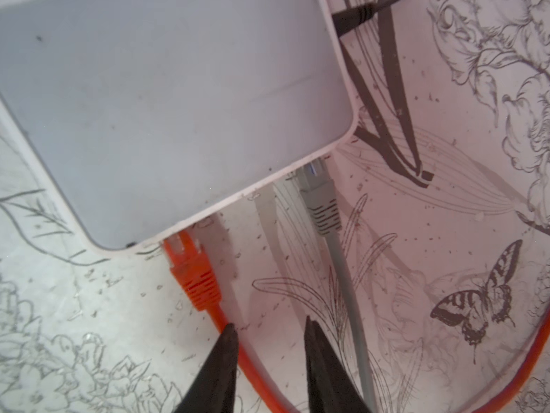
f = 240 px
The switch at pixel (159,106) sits 71 mm from the camera.
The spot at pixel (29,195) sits 81 mm from the camera.
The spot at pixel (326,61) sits 87 mm from the camera.
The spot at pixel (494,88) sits 147 mm from the camera.
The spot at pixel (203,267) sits 90 mm from the camera.
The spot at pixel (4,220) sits 79 mm from the camera.
